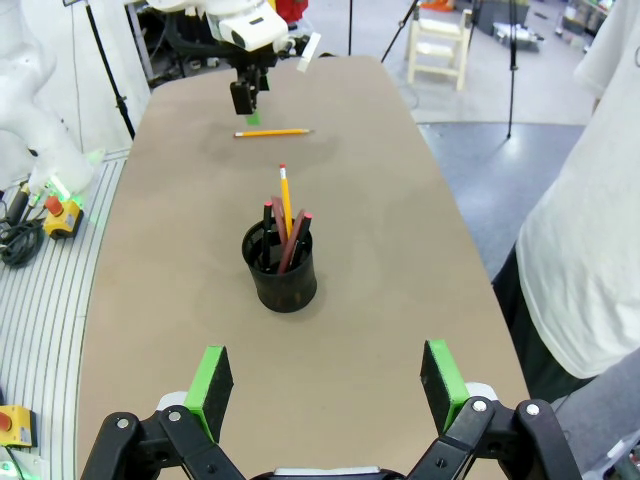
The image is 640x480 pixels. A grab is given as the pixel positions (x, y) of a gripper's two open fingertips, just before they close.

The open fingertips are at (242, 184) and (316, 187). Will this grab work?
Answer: No

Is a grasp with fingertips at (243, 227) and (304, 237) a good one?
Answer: No

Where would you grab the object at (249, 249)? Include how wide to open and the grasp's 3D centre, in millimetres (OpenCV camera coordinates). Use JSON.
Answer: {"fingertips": [[242, 271], [316, 272]], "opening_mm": 90, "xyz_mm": [-49, 25, 431]}

